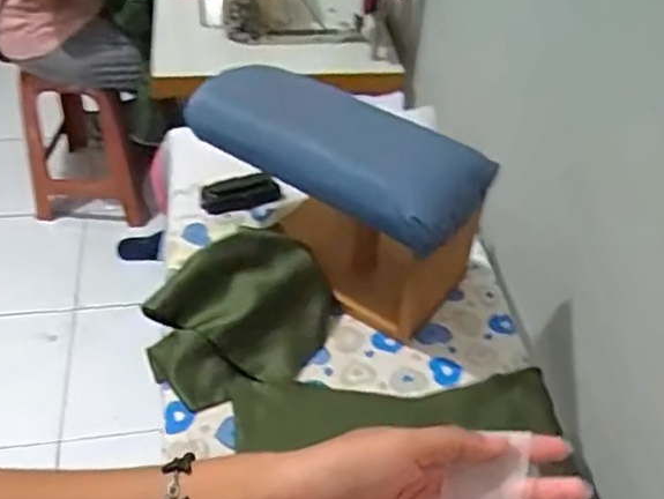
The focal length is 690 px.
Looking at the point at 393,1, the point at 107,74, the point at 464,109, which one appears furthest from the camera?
the point at 107,74

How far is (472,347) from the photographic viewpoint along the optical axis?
787 mm

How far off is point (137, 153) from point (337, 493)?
5.217 feet

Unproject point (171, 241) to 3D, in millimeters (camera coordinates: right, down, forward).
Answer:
(-204, -9, 886)

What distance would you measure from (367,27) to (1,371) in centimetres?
115.7

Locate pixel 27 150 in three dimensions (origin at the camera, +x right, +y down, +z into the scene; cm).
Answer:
(-81.6, -26.4, 188.4)

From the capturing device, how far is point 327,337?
0.780 metres

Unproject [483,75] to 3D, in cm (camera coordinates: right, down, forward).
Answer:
(31.0, -35.6, 143.0)

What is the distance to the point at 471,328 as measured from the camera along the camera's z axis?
800 mm

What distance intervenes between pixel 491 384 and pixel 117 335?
122.6cm

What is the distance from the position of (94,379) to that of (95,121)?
0.666 meters

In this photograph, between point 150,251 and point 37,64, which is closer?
point 37,64

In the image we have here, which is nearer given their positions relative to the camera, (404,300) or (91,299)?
(404,300)

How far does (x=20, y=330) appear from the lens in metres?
1.625

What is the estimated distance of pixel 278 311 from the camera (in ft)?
2.488

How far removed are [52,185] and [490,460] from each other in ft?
5.797

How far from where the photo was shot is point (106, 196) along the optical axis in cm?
192.6

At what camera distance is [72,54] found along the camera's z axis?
1.638 metres

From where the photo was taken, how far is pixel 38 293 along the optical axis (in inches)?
64.81

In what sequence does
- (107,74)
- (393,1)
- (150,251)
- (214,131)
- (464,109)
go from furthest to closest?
(150,251), (107,74), (464,109), (393,1), (214,131)

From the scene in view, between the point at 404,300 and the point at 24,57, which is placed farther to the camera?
the point at 24,57

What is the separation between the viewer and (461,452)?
1.210ft

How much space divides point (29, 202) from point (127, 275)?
0.400 meters
